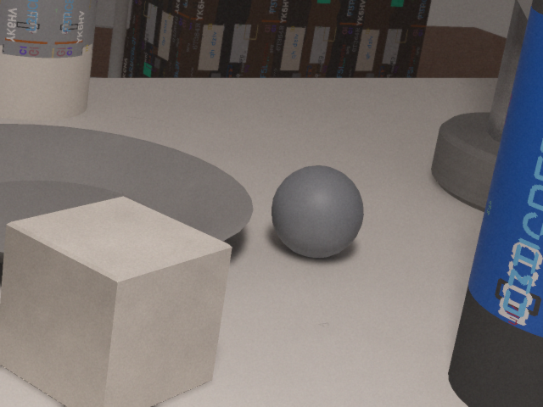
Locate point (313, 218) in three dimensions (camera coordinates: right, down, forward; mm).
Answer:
(20, 7, 524)

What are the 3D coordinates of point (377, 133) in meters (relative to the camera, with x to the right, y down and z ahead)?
(0.075, -0.049, 0.789)

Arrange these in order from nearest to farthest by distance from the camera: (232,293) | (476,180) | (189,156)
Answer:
(232,293), (189,156), (476,180)

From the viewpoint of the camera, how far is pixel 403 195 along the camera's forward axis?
2.180ft

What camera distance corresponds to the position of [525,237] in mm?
399

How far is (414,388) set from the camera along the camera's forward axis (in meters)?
0.44

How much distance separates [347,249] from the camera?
567 millimetres

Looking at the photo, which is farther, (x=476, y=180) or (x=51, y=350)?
(x=476, y=180)

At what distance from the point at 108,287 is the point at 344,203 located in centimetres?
19.1

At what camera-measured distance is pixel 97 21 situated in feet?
7.70

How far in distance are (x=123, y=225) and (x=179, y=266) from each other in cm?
3.4

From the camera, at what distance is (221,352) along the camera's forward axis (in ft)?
1.45

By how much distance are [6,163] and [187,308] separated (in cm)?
23.0

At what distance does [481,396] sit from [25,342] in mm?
170

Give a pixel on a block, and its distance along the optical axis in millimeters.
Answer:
(111, 304), 360 millimeters

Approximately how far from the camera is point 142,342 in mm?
376

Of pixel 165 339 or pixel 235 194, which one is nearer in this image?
pixel 165 339

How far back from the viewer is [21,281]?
1.272 feet
